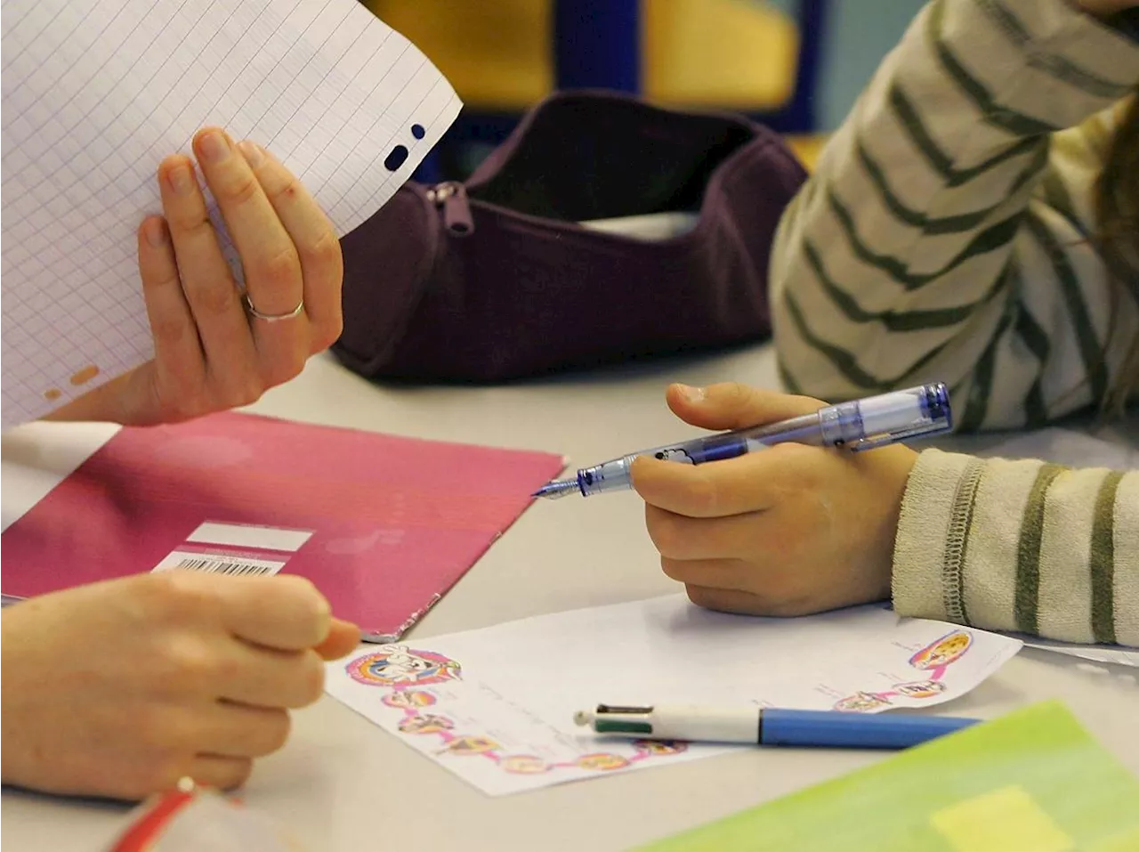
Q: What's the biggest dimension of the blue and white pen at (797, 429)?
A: Roughly 14.7 cm
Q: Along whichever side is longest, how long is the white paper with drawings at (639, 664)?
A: Roughly 21.9 cm
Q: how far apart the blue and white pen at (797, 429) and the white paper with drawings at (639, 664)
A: Roughly 10.9 cm
